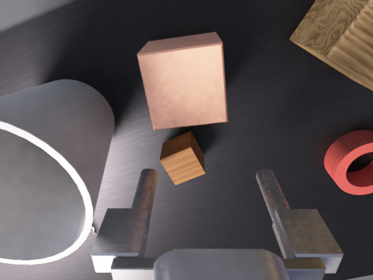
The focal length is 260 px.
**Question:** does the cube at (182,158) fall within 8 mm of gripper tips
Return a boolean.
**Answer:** False

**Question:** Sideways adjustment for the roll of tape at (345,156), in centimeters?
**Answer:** About 10.0 cm right, I think.

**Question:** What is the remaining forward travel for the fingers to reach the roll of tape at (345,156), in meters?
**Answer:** Close to 0.015 m.

